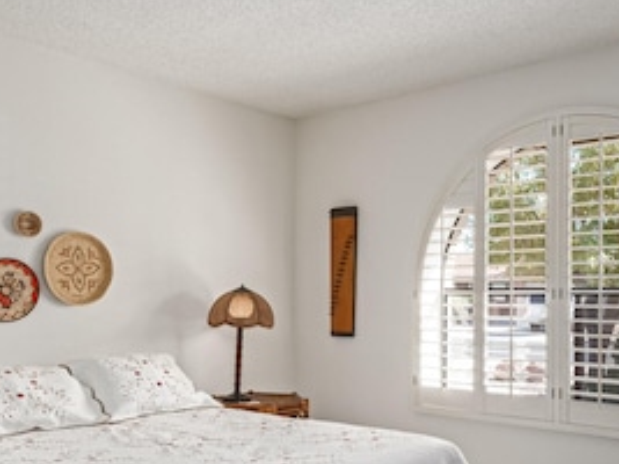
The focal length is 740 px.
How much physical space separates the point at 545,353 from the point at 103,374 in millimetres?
2416

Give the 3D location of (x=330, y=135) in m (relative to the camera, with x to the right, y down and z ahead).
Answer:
(0.16, -0.68, 5.42)

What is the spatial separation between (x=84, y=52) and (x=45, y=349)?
165 cm

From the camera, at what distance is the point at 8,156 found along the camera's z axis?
4033 millimetres

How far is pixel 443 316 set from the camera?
4572mm

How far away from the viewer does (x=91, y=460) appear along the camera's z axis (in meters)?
2.80

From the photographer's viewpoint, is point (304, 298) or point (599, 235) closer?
point (599, 235)

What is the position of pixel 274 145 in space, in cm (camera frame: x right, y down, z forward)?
(-24, -62, 550)

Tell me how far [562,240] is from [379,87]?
1.57 m

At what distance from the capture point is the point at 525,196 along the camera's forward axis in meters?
4.24

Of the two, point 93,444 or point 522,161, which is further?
point 522,161

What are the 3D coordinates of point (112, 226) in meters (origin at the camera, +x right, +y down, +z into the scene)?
(-1.14, -0.02, 4.43)

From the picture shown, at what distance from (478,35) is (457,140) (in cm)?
84

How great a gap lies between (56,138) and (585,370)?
3.16 m

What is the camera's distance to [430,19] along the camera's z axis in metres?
3.74

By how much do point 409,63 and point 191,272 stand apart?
188 centimetres

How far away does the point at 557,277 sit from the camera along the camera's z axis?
4.04 meters

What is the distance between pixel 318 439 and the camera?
3.09 meters

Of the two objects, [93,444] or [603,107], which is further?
[603,107]

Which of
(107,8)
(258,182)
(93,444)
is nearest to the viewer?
(93,444)

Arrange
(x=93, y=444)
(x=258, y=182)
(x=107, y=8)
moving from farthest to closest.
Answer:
(x=258, y=182), (x=107, y=8), (x=93, y=444)

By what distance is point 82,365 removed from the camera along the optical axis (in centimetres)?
390

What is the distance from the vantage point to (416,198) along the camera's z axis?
15.8 feet
